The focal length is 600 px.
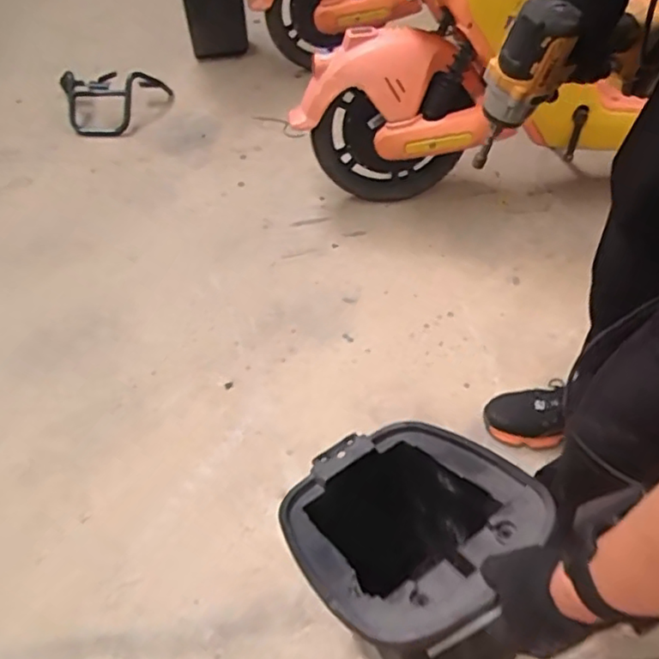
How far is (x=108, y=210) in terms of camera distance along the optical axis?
150.8 cm

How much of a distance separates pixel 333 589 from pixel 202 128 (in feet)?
4.713

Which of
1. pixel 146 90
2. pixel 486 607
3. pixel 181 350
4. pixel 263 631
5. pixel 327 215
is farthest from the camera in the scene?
pixel 146 90

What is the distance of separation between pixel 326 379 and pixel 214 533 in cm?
35.7

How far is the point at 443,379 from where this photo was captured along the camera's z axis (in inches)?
48.18

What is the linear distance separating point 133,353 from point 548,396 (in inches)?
31.90

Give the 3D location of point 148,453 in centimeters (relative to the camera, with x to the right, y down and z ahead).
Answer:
(-32.9, 22.2, 110.7)

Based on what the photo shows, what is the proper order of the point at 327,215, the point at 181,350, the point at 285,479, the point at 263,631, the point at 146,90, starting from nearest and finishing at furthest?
the point at 263,631 → the point at 285,479 → the point at 181,350 → the point at 327,215 → the point at 146,90

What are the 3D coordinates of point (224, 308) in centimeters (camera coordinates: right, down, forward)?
(-23.0, -4.8, 131.2)

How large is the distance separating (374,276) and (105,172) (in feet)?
2.609

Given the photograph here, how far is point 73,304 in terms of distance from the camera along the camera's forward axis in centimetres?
131.8

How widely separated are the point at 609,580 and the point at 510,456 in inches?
29.12

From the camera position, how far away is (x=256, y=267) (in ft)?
4.545

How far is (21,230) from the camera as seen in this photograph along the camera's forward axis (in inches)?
57.68

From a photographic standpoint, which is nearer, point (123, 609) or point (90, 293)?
point (123, 609)

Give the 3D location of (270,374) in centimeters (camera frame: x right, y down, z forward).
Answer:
(-11.9, 8.8, 122.1)

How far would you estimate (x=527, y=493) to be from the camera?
646mm

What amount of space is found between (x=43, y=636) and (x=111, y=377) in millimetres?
452

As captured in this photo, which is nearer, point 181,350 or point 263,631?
point 263,631

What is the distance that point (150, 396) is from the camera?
1182 millimetres

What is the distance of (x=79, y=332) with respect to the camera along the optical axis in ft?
4.160

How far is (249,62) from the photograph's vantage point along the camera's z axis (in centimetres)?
192.8
